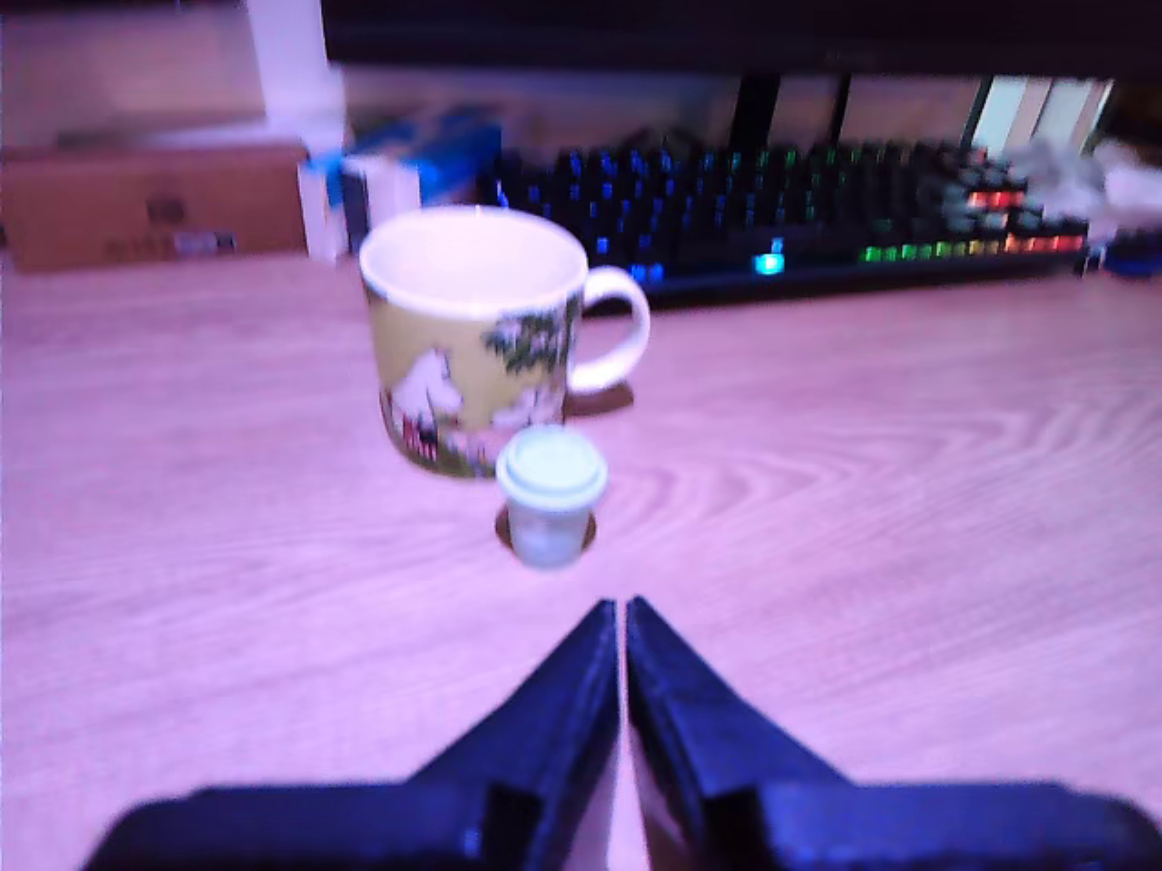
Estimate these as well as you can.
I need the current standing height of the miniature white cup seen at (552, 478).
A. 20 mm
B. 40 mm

B.

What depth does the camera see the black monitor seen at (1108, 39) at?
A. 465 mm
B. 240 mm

A.

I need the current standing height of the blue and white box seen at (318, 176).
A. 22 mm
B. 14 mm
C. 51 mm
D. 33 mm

C.

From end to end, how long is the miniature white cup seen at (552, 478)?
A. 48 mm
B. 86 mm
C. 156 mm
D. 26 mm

A.

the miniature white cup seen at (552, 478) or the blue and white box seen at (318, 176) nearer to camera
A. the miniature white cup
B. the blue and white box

A.

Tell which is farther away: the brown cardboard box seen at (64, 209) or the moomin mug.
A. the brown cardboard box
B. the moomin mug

A.

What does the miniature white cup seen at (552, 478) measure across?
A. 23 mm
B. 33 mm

B.

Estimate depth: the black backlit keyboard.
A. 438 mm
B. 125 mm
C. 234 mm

A.

